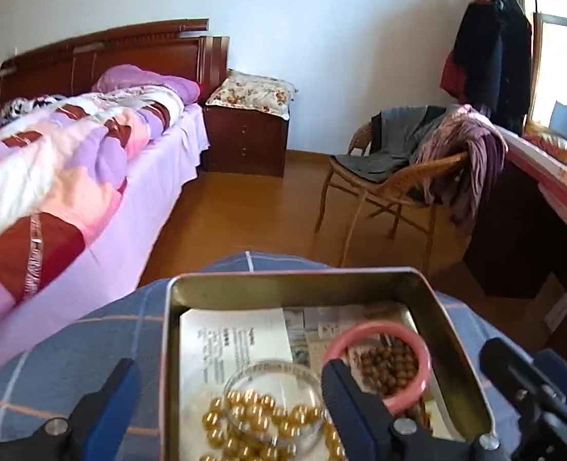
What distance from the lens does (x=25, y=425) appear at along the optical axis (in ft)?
0.39

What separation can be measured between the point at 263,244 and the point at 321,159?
115.5cm

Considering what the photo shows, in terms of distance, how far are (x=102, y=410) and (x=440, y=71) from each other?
2667mm

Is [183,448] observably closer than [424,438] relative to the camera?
No

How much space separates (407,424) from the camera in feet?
0.22

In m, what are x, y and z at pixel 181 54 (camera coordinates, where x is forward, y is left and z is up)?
(1.739, 0.591, 1.172)

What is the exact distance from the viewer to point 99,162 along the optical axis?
650 millimetres

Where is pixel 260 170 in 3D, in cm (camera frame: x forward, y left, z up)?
(201.4, 14.3, 38.7)

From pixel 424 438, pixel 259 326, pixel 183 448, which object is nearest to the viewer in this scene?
pixel 424 438

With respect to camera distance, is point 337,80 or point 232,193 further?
point 337,80

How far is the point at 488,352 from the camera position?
0.387 feet

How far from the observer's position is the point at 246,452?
0.14 meters

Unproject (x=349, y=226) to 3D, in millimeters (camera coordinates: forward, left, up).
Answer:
(1094, -233, 19)

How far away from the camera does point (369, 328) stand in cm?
22.0

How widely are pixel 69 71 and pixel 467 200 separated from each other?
2437 millimetres

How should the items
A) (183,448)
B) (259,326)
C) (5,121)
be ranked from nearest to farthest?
(183,448)
(259,326)
(5,121)

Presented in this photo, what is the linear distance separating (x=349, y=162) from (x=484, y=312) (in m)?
0.91

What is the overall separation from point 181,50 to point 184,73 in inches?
6.93

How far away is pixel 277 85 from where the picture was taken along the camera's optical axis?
189.9cm

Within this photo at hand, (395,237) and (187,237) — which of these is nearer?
(187,237)

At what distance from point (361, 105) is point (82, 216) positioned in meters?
2.10

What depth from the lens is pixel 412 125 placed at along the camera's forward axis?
4.096 ft

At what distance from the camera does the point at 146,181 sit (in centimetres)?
91.9
